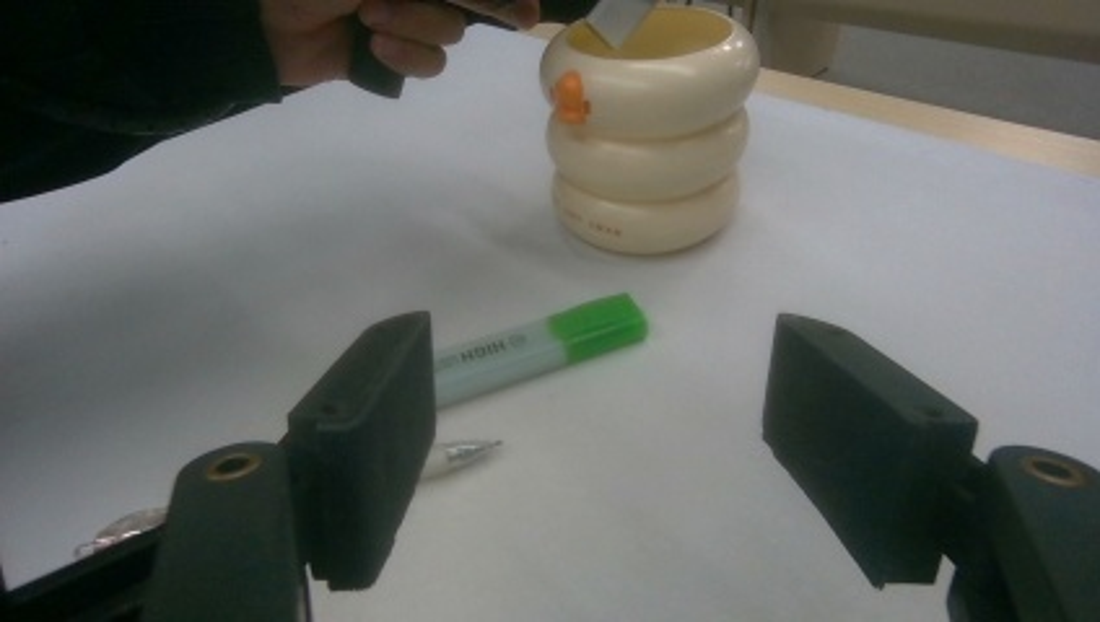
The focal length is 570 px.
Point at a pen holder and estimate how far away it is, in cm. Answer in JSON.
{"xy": [647, 128], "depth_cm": 24.6}
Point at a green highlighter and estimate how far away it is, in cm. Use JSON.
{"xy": [514, 356], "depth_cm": 23.7}
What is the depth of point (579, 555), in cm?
18.7
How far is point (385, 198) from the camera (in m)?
0.364
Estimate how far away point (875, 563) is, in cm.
7.4
